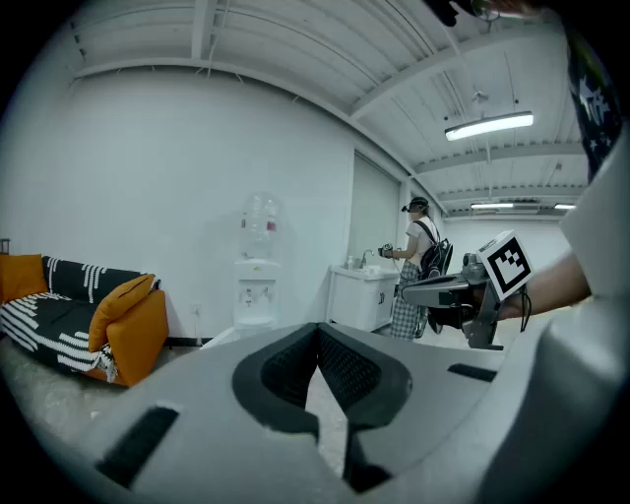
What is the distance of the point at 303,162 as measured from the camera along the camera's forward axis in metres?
1.429

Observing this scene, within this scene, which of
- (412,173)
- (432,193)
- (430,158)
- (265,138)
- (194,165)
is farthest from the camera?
(432,193)

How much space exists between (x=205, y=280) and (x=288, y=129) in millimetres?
1676

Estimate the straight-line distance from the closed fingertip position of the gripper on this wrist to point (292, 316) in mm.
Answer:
1506

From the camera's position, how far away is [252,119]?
1.114 meters

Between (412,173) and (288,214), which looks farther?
(412,173)

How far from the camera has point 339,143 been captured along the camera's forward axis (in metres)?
1.667

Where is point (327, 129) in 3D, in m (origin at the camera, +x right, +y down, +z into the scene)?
(0.148, -1.536, 1.561)

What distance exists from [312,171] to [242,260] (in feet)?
3.830

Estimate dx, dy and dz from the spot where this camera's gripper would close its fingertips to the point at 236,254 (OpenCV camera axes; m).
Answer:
(-0.666, -0.026, 1.046)

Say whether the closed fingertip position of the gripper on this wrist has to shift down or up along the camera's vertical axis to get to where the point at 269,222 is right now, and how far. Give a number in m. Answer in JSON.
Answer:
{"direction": "up", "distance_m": 0.245}

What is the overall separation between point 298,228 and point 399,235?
88.64 inches

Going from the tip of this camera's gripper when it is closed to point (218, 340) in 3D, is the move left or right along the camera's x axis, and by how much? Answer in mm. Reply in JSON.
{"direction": "left", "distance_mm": 567}

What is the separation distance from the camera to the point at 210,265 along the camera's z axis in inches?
41.27

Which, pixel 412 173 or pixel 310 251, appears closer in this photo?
pixel 310 251

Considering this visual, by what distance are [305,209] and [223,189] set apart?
0.777 meters

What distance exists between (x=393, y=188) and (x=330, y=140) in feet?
5.605

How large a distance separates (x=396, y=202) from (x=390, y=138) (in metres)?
1.210

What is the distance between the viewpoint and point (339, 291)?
156.2 centimetres

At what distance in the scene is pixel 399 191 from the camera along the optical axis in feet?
9.054

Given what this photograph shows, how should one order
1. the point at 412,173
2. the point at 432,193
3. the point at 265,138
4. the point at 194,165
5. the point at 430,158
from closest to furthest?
1. the point at 194,165
2. the point at 265,138
3. the point at 430,158
4. the point at 412,173
5. the point at 432,193

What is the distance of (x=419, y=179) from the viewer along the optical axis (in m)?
2.698

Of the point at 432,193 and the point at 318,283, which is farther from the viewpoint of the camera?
the point at 432,193

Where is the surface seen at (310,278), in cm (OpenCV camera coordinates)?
(-5.2, 28.4, 154.2)

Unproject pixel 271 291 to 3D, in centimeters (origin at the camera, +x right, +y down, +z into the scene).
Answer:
(-29.9, 27.6, 96.1)

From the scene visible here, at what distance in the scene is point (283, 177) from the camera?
132.7 cm

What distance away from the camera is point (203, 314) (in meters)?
1.018
